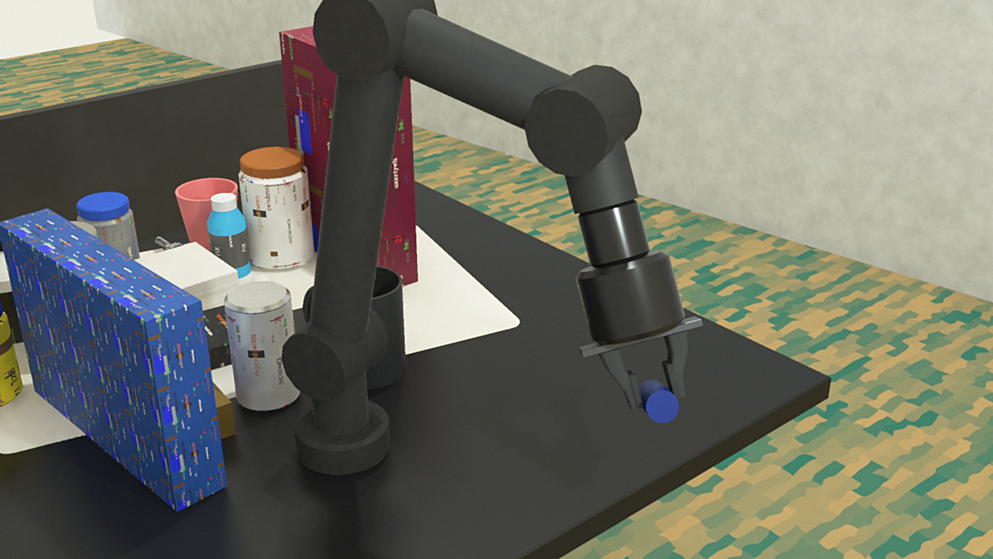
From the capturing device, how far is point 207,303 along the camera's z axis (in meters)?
1.304

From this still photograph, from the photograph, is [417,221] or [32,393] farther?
[417,221]

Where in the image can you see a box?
(117,354)

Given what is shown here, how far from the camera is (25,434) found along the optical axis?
3.585 ft

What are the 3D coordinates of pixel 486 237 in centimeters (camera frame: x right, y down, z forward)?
(-1.3, -5.7, 151.3)

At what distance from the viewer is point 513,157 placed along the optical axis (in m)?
4.126

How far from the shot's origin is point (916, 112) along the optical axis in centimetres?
303.7

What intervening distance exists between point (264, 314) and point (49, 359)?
226mm

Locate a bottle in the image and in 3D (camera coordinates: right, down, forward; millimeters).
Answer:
(229, 234), at (-334, -57, 1371)

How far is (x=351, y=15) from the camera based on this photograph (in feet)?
2.676

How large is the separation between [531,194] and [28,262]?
2.818 meters

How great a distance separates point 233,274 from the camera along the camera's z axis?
1.313 meters

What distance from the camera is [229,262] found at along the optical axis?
4.552ft

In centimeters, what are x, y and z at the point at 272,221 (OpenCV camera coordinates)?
(-28.3, -7.3, 138.4)

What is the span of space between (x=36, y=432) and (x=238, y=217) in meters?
0.390

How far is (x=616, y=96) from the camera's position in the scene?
842 mm

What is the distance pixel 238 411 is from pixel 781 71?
2.531 metres

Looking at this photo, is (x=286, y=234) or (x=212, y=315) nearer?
(x=212, y=315)

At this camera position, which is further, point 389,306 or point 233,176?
point 233,176
